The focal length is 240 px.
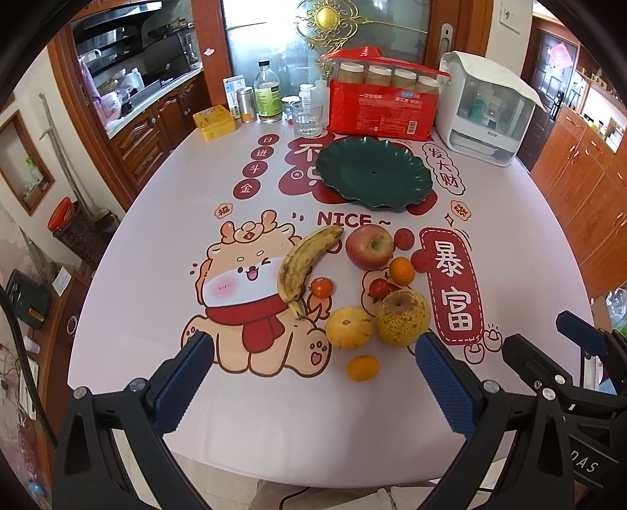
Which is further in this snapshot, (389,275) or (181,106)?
(181,106)

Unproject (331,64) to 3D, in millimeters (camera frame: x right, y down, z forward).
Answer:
(43, -451, 400)

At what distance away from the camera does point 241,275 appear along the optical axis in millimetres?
338

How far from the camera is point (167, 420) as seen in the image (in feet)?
0.198

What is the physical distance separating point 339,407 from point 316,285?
153 mm

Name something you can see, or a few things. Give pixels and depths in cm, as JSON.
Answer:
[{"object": "bare green plate", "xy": [374, 176], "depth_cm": 44.0}, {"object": "tablecloth", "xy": [157, 255], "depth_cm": 36.3}, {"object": "red package", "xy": [382, 108], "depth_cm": 46.4}]

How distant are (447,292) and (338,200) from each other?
0.240 metres

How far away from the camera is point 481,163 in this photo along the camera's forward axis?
0.507m

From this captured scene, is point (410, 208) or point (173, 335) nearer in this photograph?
point (173, 335)

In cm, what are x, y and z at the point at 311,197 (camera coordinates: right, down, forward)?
(-0.1, -12.1, 41.8)

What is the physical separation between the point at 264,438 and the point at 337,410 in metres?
0.092

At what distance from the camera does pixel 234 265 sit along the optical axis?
34.8cm

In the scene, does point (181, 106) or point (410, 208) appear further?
point (181, 106)

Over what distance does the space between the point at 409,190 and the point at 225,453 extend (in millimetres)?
513

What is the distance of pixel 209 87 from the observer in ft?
1.842

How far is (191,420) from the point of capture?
23.1 centimetres

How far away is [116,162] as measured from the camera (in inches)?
33.59

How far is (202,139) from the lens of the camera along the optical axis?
0.574 metres
